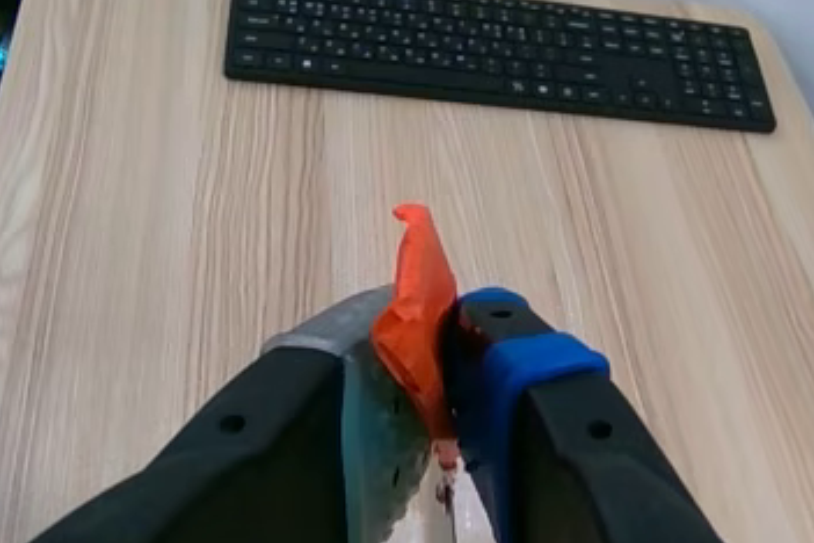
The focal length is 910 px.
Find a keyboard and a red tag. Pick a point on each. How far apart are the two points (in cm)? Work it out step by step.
Keyboard: at (495, 45), depth ≈ 68.8 cm
Red tag: at (413, 277), depth ≈ 11.5 cm
Gap across the image ≈ 19.1 cm
Depth gap = 68.8 - 11.5 = 57.3 cm
Straight-line distance = sqrt(gap across the image^2 + depth gap^2) = sqrt(19.1^2 + 57.3^2) = 60.4 cm
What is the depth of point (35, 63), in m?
0.588
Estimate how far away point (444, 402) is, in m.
0.125
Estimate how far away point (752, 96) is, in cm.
72.1
